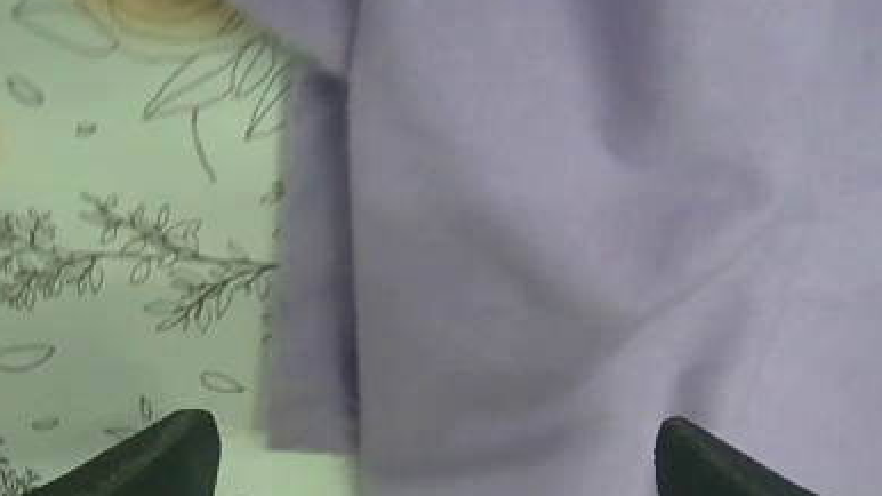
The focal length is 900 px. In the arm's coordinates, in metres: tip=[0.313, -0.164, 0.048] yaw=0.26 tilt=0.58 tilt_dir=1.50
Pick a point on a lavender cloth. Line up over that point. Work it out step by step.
Lavender cloth: pixel (741, 101)
Where the gripper would land: (412, 399)
Offset right in the image ≈ 0.046 m
Offset up in the image ≈ 0.055 m
Image right, in the arm's axes = (cos(yaw), sin(yaw)) = (cos(0.26), sin(0.26)) = (0.966, 0.257)
Image up, in the arm's axes = (-sin(yaw), cos(yaw)) = (-0.257, 0.966)
Move = offset right * image right + offset up * image up = 0.046 * (0.966, 0.257) + 0.055 * (-0.257, 0.966) = (0.030, 0.065) m
Target = tip + move = (0.313, -0.164) + (0.030, 0.065) = (0.343, -0.099) m
Distance to move = sqrt(0.030^2 + 0.065^2) = 0.072 m
Lined up to begin with (within 0.02 m)? 0.072 >= 0.02, so no
